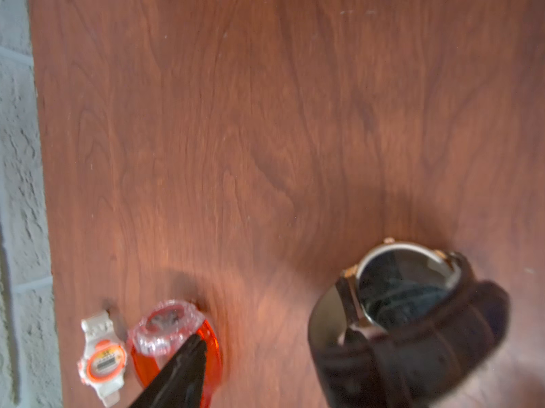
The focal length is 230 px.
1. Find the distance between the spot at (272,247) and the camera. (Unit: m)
0.134
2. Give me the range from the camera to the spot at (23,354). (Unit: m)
0.282
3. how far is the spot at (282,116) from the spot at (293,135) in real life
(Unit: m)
0.012
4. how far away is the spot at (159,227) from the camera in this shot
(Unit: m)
0.180
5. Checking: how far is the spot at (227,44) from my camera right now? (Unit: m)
0.141
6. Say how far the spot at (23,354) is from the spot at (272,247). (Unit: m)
0.369
